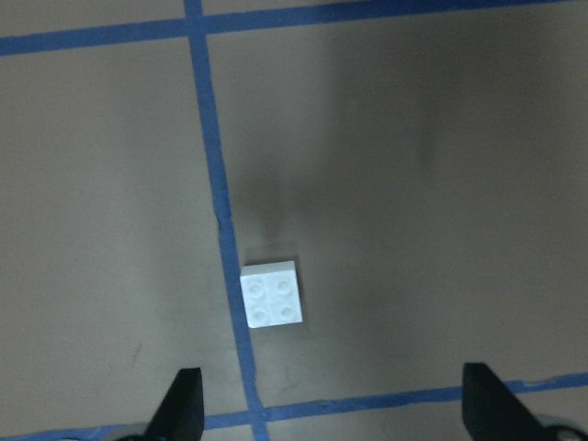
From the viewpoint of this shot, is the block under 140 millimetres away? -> No
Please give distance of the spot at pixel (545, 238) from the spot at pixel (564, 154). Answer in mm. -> 51 millimetres
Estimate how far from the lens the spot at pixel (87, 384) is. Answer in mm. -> 275 millimetres
